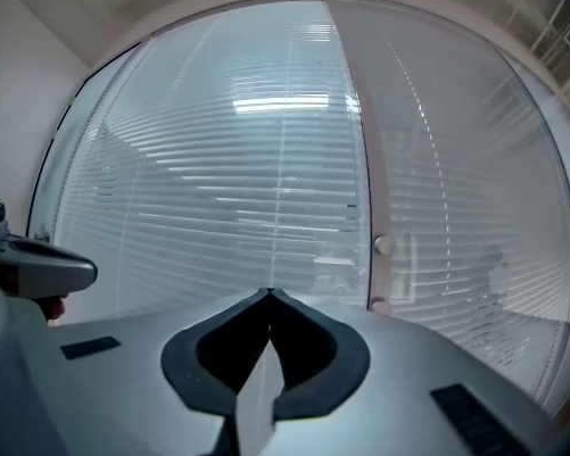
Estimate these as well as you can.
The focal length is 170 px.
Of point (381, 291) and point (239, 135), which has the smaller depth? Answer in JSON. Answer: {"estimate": "point (381, 291)"}
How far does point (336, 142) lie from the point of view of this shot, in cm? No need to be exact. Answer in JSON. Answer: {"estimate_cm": 28}
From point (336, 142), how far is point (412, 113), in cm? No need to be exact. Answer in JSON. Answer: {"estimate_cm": 19}
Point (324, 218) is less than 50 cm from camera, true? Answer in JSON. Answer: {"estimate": true}
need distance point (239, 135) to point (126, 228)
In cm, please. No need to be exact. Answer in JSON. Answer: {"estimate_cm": 33}
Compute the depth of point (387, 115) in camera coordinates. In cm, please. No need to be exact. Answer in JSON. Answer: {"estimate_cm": 27}
